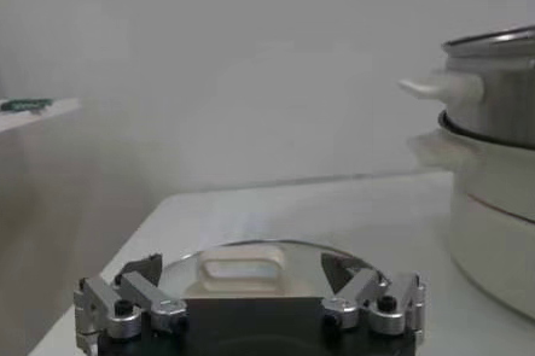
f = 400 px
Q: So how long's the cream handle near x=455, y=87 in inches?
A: 2.8
